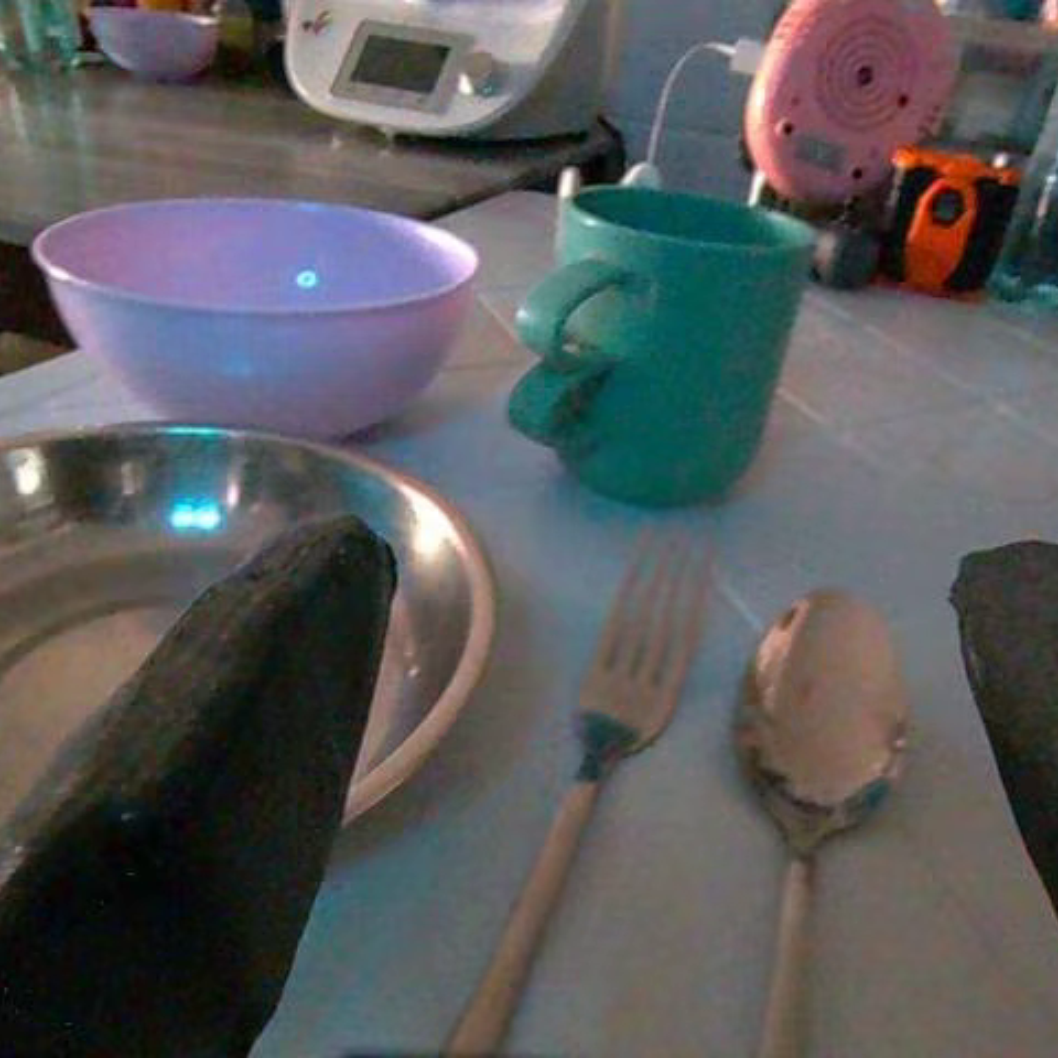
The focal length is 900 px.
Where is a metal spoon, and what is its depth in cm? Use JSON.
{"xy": [823, 717], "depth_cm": 19.4}
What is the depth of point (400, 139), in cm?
83.7
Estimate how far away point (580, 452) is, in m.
0.281
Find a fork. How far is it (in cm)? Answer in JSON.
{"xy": [651, 633], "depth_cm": 23.5}
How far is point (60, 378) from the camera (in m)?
0.339
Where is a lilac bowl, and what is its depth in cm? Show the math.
Location: (294, 318)
Endpoints: (49, 284), (455, 338)
Size in pixels = √((455 - 49)² + (338 - 284)²) = 410 px
Actual size ≈ 11.7 cm
Distance = focal length · actual size / size in pixels = 900 · 11.7 / 410 = 25.7 cm
